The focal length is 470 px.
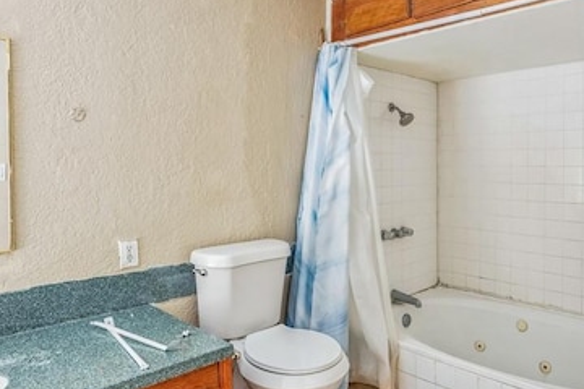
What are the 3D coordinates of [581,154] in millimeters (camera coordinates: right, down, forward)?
(1680, -226, 2477)

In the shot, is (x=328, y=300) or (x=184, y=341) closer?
(x=184, y=341)

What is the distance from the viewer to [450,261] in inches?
127

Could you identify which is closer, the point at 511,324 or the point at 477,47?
the point at 477,47

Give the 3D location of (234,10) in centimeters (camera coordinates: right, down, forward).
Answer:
(-26, -87, 220)

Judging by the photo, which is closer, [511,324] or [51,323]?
[51,323]

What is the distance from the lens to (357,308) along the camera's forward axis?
2.49 metres

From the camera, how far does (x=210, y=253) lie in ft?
6.92

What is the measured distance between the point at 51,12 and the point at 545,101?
8.34 ft

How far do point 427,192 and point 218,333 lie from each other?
1.75m

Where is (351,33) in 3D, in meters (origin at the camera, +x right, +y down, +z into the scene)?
(0.32, -0.87, 2.44)

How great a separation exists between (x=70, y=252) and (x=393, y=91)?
2002 mm

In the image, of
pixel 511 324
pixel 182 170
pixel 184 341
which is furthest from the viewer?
pixel 511 324

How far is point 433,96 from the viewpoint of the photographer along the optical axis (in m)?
3.20

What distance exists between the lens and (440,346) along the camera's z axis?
115 inches

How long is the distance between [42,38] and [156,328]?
111cm

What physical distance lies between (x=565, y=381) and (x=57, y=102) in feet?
9.12

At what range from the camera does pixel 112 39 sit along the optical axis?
1899 mm

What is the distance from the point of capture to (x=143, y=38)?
197 centimetres

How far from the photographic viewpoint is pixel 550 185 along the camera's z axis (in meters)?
2.63

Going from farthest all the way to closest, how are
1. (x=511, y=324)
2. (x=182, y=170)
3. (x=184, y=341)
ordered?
(x=511, y=324)
(x=182, y=170)
(x=184, y=341)

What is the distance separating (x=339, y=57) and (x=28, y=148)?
1443 millimetres

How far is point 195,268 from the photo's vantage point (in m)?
2.14
